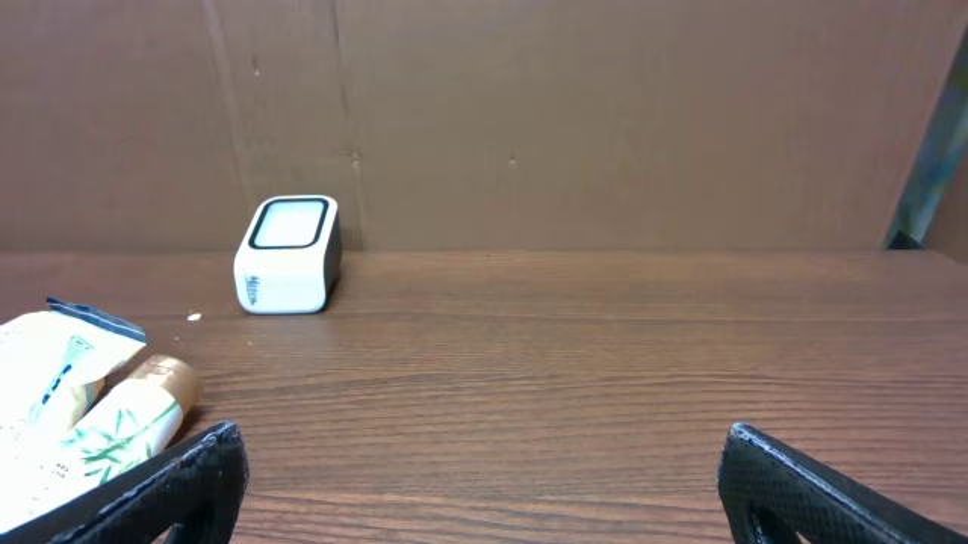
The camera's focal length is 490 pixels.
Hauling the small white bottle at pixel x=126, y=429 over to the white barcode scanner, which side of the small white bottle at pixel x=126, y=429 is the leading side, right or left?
right

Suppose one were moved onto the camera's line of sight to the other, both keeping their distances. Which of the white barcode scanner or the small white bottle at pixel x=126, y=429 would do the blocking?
the small white bottle

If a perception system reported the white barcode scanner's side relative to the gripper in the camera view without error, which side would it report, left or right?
left

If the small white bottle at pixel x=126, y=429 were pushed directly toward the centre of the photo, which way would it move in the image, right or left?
right

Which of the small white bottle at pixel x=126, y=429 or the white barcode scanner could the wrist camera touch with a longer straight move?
the white barcode scanner

